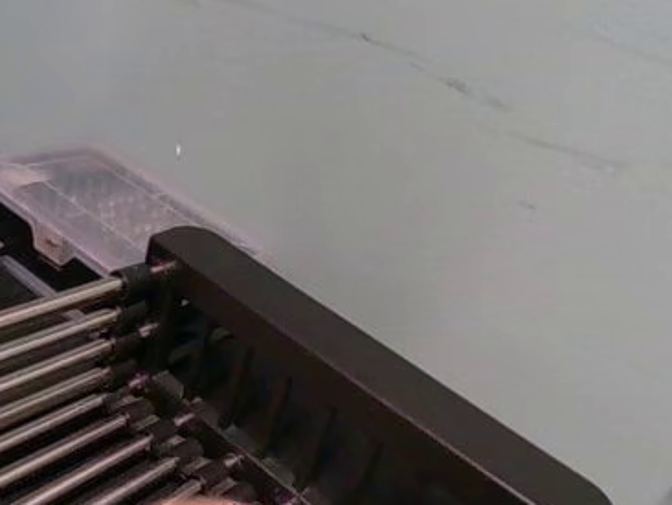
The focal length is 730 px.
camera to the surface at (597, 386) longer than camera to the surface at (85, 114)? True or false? False
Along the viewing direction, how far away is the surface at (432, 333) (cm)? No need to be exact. Estimated at 37 cm.
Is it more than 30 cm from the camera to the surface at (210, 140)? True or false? True
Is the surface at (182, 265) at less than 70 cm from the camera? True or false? True
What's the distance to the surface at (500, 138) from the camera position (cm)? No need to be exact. I'd say 33 cm.
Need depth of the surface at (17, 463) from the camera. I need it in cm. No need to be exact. About 28 cm.
